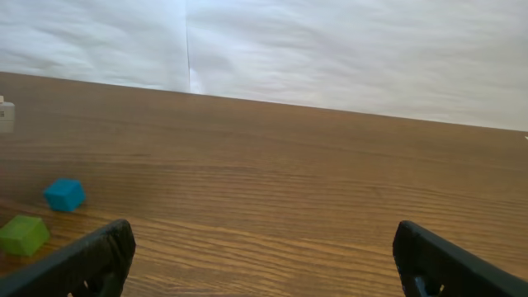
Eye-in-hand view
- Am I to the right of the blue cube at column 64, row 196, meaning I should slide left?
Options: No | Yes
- Yes
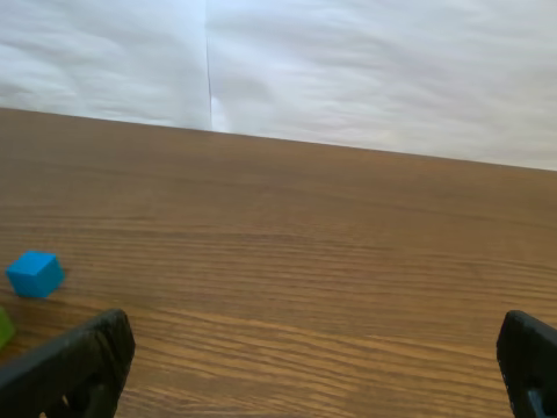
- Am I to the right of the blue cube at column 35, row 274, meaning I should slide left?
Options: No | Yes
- Yes
